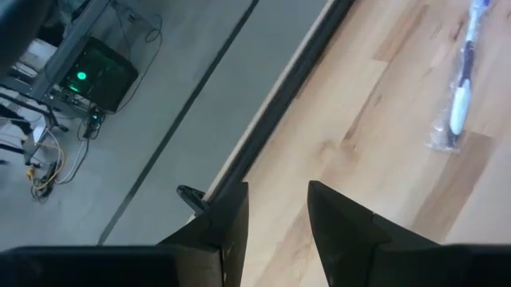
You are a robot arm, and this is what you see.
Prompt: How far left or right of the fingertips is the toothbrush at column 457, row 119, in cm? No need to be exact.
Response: It's 19 centimeters right.

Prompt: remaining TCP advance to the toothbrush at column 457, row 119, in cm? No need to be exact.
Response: 15 centimeters more.

